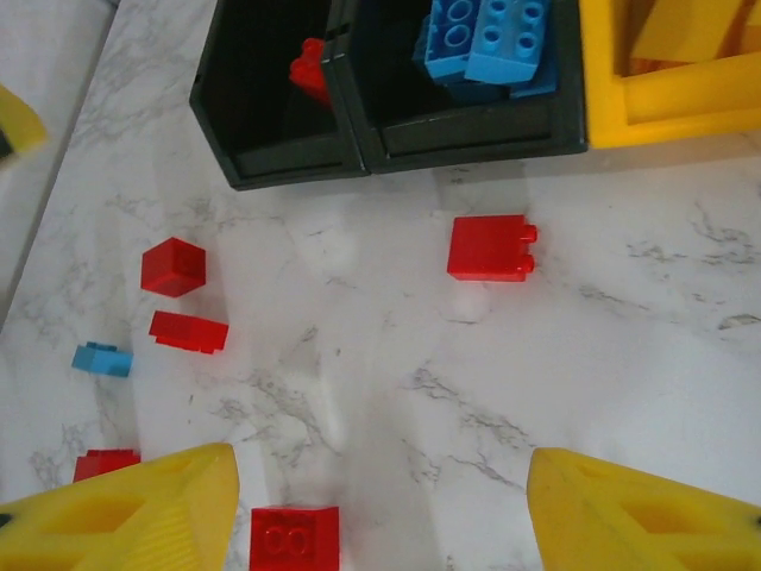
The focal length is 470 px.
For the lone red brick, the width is 4.1 centimetres.
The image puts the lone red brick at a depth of 24.0 centimetres.
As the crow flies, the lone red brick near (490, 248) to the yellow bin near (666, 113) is 9.4 centimetres.
